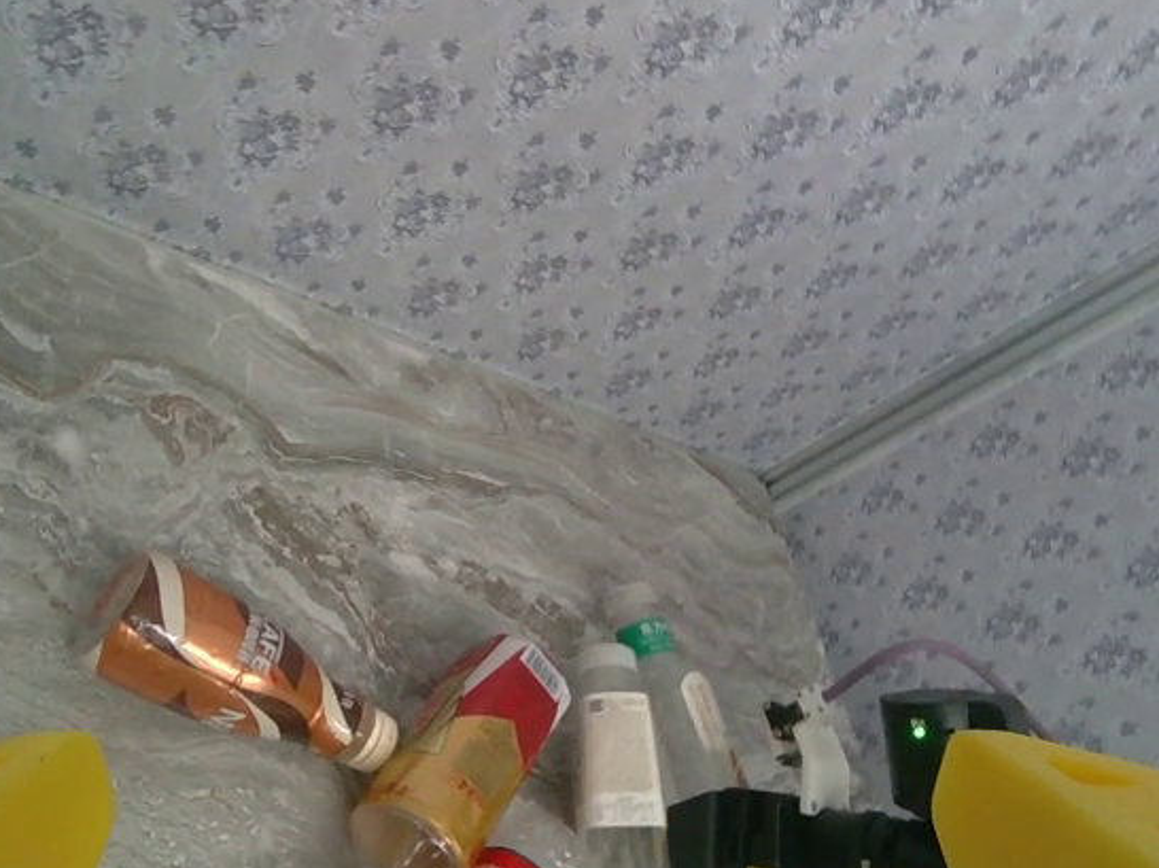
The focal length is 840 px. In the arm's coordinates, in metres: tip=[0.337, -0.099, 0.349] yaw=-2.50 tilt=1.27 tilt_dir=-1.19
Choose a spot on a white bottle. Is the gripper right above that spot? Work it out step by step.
White bottle: pixel (623, 824)
Spot straight below the gripper: below the picture
Offset right in the picture ≈ 0.306 m
Offset up in the picture ≈ 0.132 m
Picture right, in the arm's axes = (cos(yaw), sin(yaw)) = (cos(-2.50), sin(-2.50)) = (-0.801, -0.598)
Picture up, in the arm's axes = (-sin(yaw), cos(yaw)) = (0.598, -0.801)
Move = offset right · picture right + offset up · picture up = 0.306 · (-0.801, -0.598) + 0.132 · (0.598, -0.801) = (-0.166, -0.289) m
Target = tip + move = (0.337, -0.099) + (-0.166, -0.289) = (0.171, -0.388) m
Length of the move = √((-0.166)² + (-0.289)²) = 0.333 m
Lined up (within 0.02 m)? 0.333 ≥ 0.02, so no
